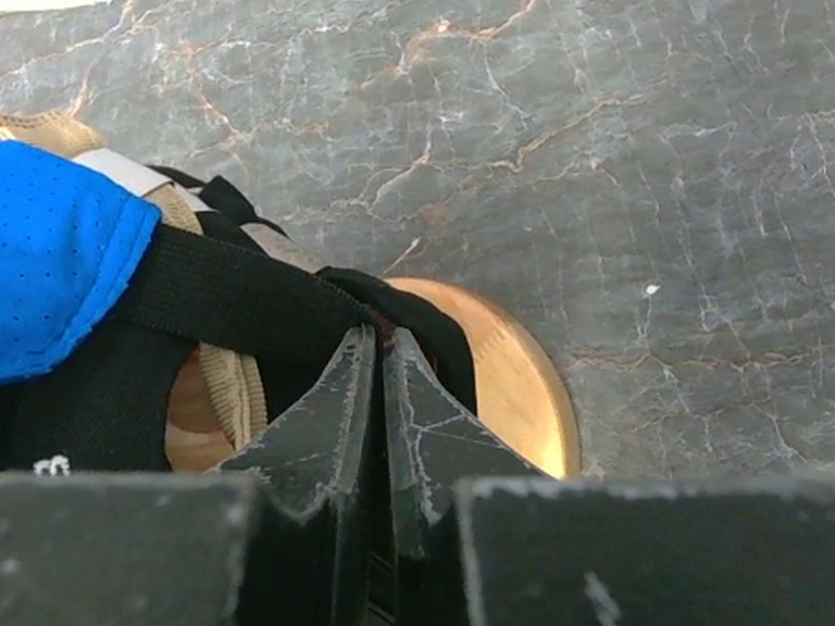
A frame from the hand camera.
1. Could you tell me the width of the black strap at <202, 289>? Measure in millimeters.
19
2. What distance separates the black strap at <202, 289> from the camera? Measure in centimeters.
13.3
